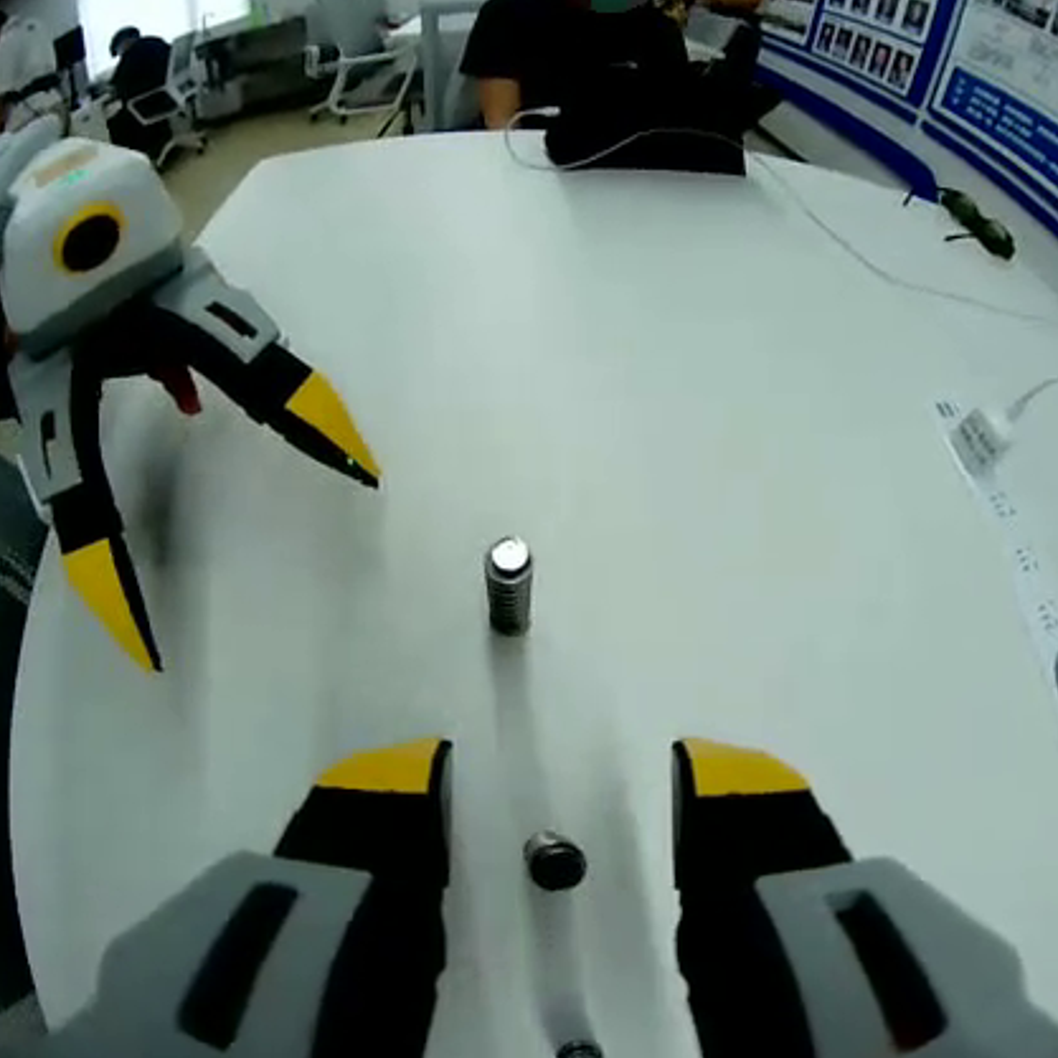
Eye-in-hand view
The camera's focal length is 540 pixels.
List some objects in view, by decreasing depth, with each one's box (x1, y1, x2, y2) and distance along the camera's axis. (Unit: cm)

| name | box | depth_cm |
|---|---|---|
| gray mesh chair | [419, 0, 482, 132] | 81.9 |
| dark green object | [939, 188, 1015, 261] | 58.6 |
| black laptop | [545, 63, 754, 175] | 44.1 |
| metal bolt | [485, 535, 533, 634] | 15.9 |
| metal bolt | [523, 830, 586, 891] | 11.2 |

